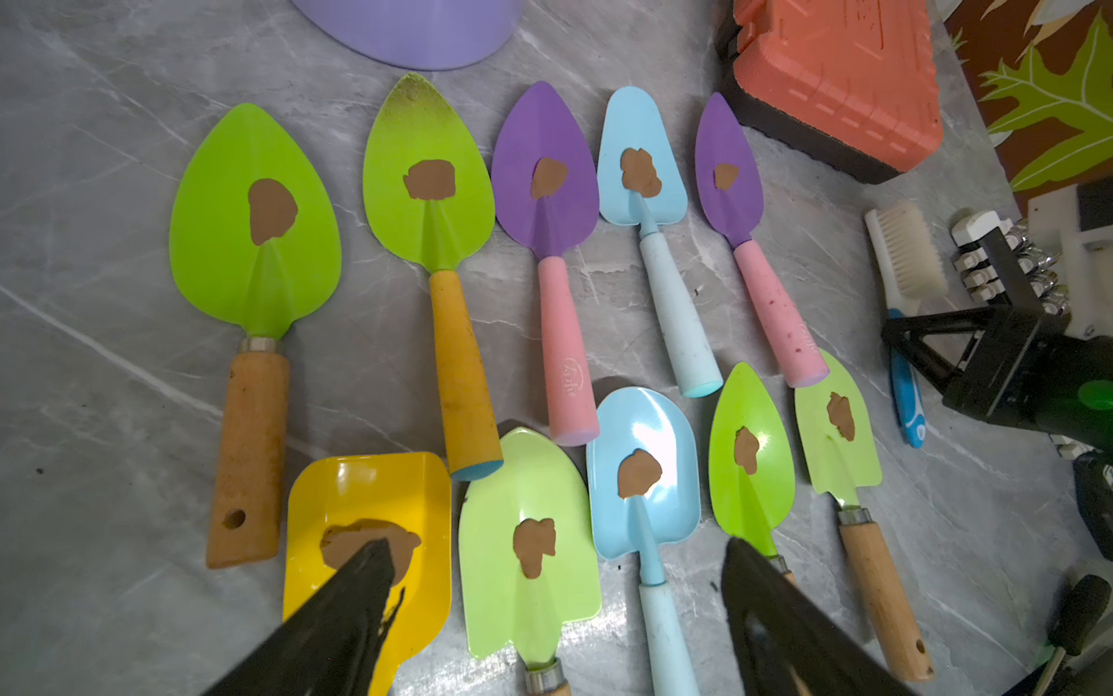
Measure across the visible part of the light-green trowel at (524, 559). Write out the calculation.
Real size ~ 7.3 cm
Opposite edges: (460, 566), (596, 552)
Size in the image = sqrt((596 - 460)**2 + (566 - 552)**2) = 137 px
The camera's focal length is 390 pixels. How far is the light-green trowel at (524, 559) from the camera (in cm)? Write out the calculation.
Distance from the camera = focal length * real size / size in the image = 390 * 7.3 / 137 = 20.8 cm
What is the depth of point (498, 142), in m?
0.241
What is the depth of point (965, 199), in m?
0.416
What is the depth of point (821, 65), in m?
0.288
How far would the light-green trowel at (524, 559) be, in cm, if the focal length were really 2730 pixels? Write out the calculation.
Distance from the camera = focal length * real size / size in the image = 2730 * 7.3 / 137 = 145.5 cm
